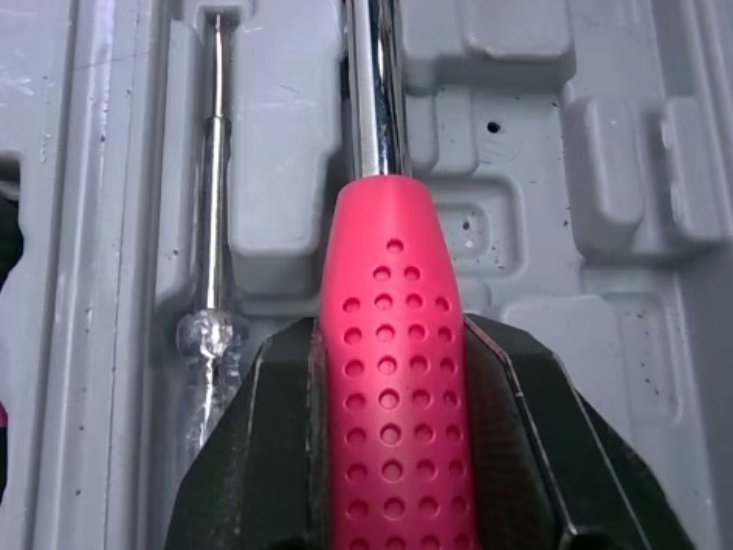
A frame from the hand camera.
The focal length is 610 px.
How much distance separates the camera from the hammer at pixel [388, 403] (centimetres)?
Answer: It's 8.2 cm away.
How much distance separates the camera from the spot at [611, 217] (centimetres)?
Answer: It's 11.3 cm away.
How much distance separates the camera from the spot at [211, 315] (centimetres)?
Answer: It's 10.1 cm away.
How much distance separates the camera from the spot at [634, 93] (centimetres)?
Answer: It's 12.7 cm away.
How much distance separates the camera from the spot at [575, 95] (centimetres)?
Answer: It's 12.5 cm away.
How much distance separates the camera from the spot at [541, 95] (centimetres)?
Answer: It's 12.7 cm away.
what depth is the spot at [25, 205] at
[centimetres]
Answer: The camera is 9.8 cm from the spot at [25, 205].
